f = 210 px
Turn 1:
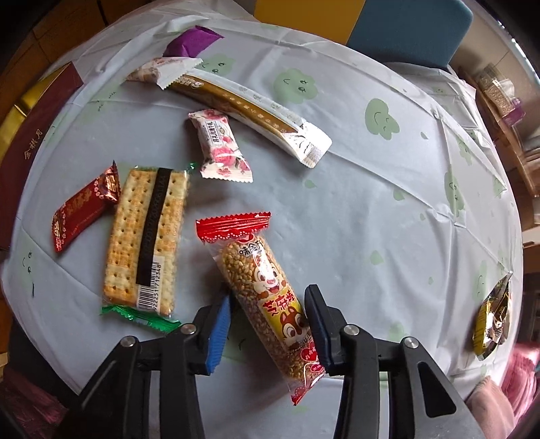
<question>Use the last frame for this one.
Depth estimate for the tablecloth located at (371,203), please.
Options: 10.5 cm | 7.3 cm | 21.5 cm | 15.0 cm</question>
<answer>15.0 cm</answer>
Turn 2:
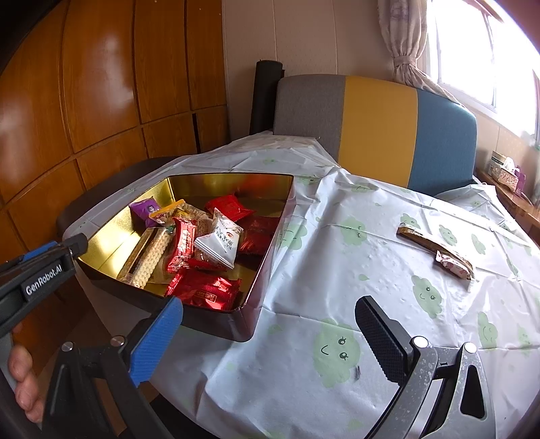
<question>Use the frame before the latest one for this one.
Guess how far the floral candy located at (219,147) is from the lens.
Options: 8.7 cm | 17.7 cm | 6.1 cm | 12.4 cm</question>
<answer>12.4 cm</answer>
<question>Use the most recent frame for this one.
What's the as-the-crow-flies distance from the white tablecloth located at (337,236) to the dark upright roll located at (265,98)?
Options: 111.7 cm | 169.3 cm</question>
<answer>111.7 cm</answer>
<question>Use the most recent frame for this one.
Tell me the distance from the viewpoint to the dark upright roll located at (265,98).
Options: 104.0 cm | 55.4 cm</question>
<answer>104.0 cm</answer>
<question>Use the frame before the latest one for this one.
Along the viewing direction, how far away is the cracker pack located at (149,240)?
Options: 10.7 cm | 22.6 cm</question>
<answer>10.7 cm</answer>
